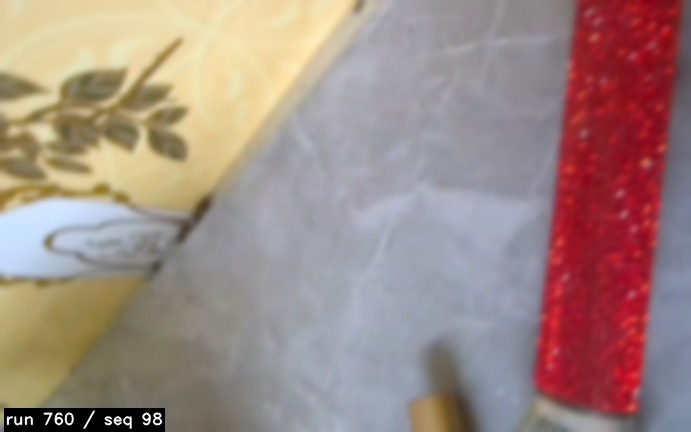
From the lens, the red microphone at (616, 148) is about 0.150 metres away.
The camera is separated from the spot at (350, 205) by 0.288 metres.
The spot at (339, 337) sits 0.287 metres from the camera.
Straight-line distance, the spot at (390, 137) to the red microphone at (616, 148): 0.139 metres.
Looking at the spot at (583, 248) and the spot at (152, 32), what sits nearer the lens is the spot at (583, 248).
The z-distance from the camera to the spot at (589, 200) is 0.154 metres.
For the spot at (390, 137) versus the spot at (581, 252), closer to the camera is the spot at (581, 252).
